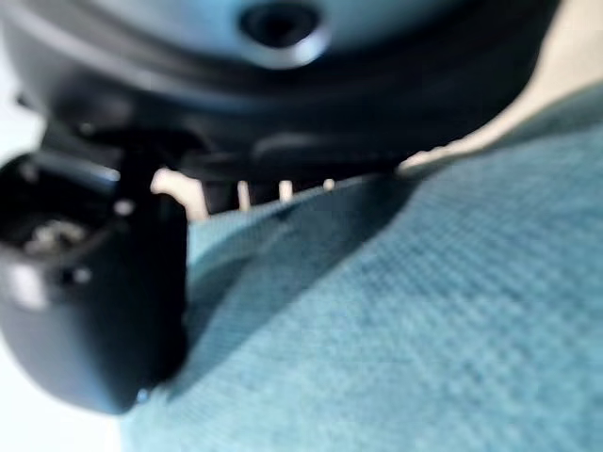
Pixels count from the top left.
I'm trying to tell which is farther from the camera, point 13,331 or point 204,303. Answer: Point 204,303
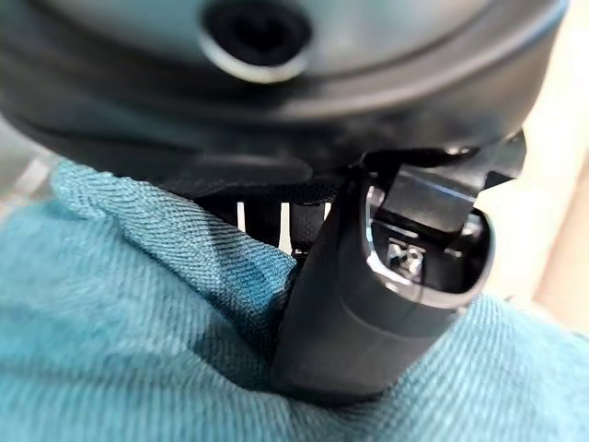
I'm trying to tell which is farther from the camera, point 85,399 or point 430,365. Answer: Point 430,365
